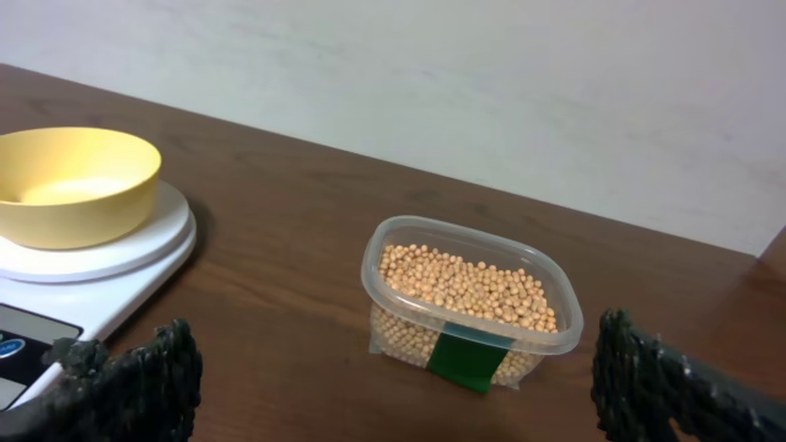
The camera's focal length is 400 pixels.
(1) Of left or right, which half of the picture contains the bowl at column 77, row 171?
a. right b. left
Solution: b
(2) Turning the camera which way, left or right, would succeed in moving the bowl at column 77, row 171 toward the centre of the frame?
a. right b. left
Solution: b
